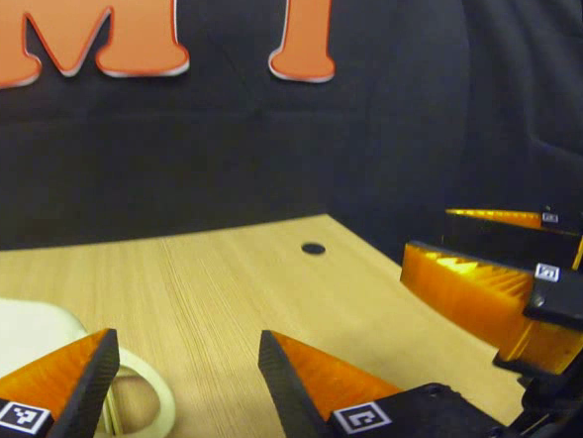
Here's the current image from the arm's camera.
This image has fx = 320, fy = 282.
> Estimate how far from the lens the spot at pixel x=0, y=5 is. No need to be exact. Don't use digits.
twenty-one centimetres
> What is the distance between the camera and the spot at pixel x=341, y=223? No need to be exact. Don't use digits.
eighty-eight centimetres
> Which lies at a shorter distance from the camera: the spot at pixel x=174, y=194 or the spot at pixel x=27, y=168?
the spot at pixel x=27, y=168
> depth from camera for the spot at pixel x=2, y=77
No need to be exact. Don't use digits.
twenty-nine centimetres
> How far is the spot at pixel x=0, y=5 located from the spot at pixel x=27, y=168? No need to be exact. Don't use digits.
thirty-six centimetres
